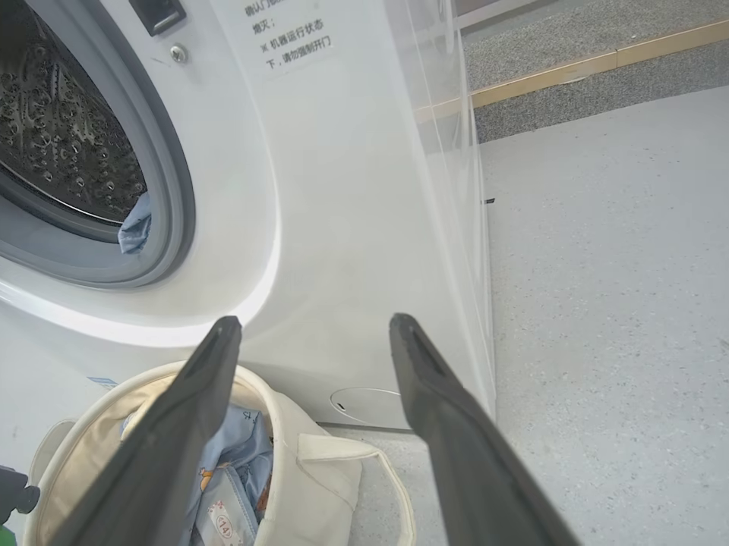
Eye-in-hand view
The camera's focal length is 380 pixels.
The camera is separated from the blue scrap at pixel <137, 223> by 29.4 centimetres.
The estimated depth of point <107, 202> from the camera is 43.2 centimetres.
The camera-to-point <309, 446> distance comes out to 30.4 centimetres.
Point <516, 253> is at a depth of 60.4 centimetres.
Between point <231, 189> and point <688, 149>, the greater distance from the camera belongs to point <688, 149>.
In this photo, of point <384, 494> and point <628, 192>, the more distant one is point <628, 192>.
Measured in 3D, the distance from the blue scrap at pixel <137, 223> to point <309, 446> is 23.7 centimetres.
